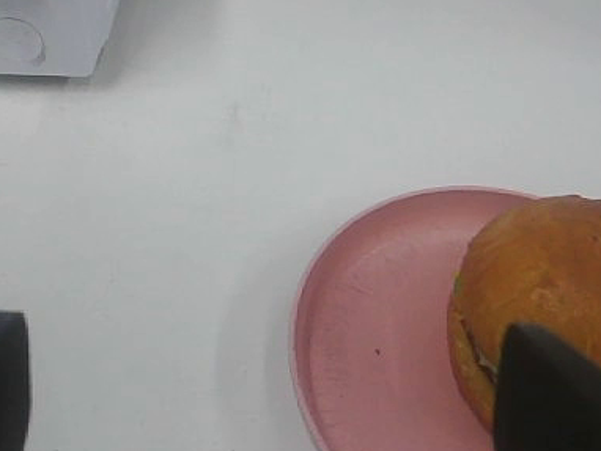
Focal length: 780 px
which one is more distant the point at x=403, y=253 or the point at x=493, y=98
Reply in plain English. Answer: For the point at x=403, y=253 versus the point at x=493, y=98, the deeper object is the point at x=493, y=98.
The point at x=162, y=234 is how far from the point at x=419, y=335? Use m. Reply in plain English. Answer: The straight-line distance between the point at x=419, y=335 and the point at x=162, y=234 is 0.153 metres.
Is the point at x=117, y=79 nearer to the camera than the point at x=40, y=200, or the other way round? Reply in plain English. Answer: Between the point at x=117, y=79 and the point at x=40, y=200, the nearer to the camera turns out to be the point at x=40, y=200.
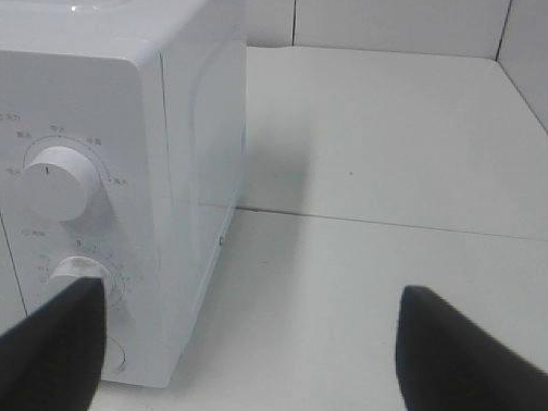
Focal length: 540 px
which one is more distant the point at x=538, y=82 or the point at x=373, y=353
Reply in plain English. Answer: For the point at x=538, y=82 versus the point at x=373, y=353, the deeper object is the point at x=538, y=82.
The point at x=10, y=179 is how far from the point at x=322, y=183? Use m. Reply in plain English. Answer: The straight-line distance between the point at x=322, y=183 and the point at x=10, y=179 is 0.387 metres.
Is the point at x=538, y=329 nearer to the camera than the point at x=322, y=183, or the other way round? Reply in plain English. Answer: Between the point at x=538, y=329 and the point at x=322, y=183, the nearer to the camera turns out to be the point at x=538, y=329.
